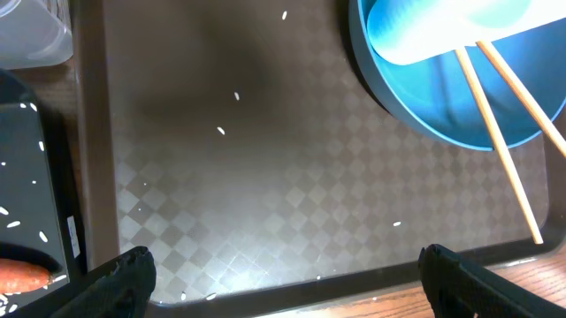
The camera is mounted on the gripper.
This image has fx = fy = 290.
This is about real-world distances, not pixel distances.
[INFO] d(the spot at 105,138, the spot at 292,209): 13.5 cm
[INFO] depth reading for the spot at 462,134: 23.3 cm
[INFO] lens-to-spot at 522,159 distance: 27.4 cm
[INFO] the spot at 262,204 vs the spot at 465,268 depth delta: 13.4 cm
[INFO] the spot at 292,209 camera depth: 21.5 cm
